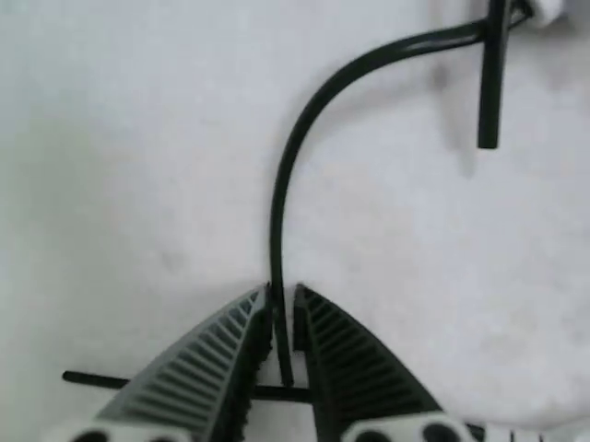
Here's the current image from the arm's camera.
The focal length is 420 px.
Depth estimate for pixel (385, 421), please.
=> It's about 7.7 centimeters away.
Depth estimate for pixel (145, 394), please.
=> It's about 8.7 centimeters away.
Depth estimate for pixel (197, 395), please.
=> It's about 8.7 centimeters away.
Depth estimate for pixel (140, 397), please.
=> It's about 8.6 centimeters away.
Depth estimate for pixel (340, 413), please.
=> It's about 8.3 centimeters away.
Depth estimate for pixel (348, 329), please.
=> It's about 10.6 centimeters away.
